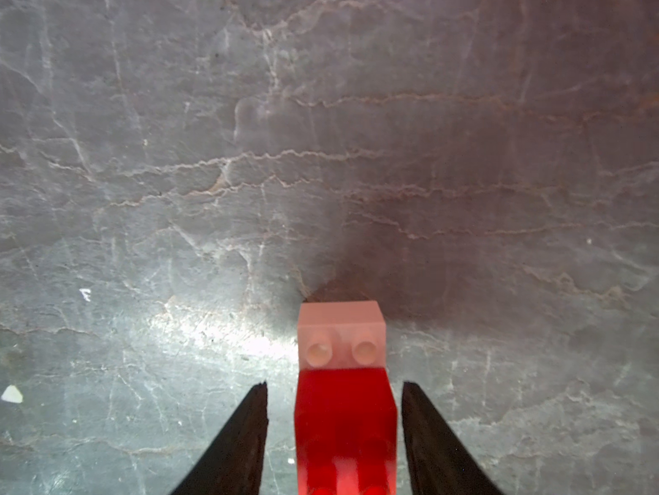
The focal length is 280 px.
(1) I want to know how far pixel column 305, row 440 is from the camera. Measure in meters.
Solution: 0.088 m.
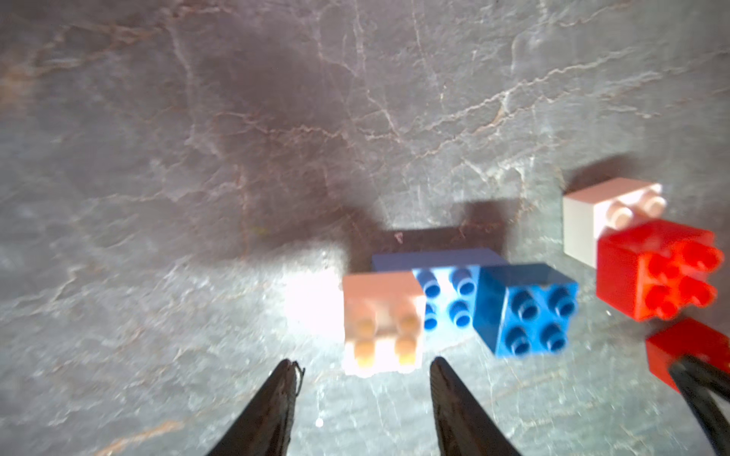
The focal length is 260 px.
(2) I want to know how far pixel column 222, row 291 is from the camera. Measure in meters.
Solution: 0.129 m.
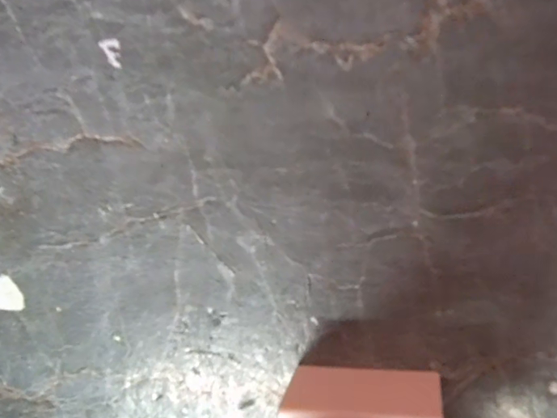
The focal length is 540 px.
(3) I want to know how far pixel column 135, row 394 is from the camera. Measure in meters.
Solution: 0.132 m.
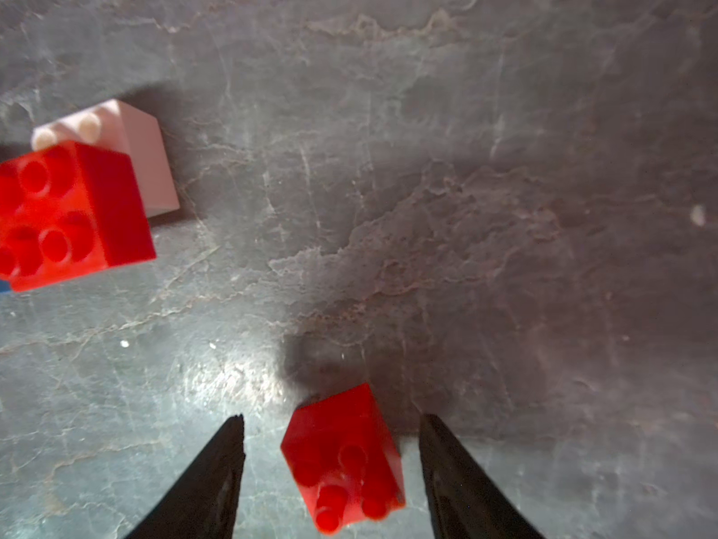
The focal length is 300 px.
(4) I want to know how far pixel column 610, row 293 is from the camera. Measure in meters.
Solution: 0.108 m.
